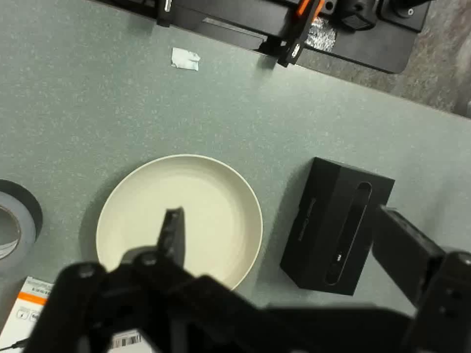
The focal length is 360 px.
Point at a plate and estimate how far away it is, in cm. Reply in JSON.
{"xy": [190, 182], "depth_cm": 55.1}
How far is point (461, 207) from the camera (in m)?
0.689
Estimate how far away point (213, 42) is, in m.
0.516
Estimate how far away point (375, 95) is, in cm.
59.3
